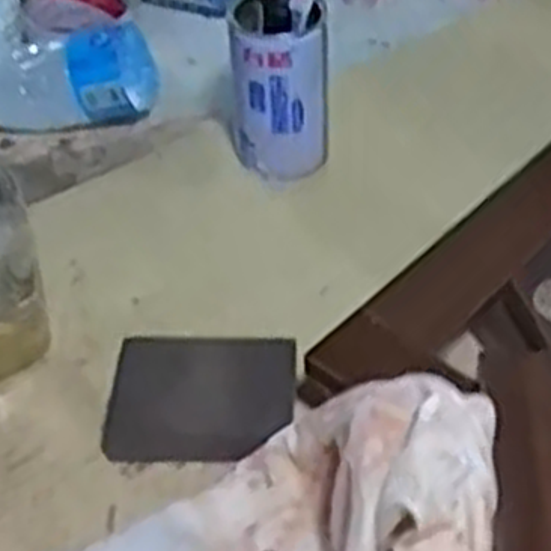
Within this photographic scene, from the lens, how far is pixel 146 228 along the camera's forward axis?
30.77 inches

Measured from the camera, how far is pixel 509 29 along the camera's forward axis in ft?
2.939

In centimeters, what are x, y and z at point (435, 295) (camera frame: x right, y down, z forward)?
(9.0, 1.1, 65.8)

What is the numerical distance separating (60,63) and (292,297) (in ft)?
0.840

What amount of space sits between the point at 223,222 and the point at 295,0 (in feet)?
0.499

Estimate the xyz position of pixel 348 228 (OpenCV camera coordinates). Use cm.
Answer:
(4.8, -3.1, 76.7)

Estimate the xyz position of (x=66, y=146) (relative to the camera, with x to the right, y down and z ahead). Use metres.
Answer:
(-0.153, -0.095, 0.880)

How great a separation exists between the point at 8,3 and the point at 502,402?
1.790ft

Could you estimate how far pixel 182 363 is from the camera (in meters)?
0.675

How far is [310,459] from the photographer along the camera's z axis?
2.026 ft

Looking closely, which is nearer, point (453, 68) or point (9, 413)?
point (9, 413)

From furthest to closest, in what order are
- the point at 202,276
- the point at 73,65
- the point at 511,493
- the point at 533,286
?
the point at 73,65, the point at 202,276, the point at 533,286, the point at 511,493

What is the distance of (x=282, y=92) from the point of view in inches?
29.60

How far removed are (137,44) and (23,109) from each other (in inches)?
3.78

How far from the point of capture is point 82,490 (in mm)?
641

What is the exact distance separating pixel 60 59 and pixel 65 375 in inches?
10.38

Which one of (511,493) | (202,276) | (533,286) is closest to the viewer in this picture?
(511,493)

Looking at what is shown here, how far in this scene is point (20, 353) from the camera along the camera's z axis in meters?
0.710

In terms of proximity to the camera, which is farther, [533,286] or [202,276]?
[202,276]

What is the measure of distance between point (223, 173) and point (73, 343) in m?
0.169

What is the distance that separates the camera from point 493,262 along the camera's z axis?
0.680 metres

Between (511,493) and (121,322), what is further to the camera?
(121,322)

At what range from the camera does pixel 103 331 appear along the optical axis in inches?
27.87
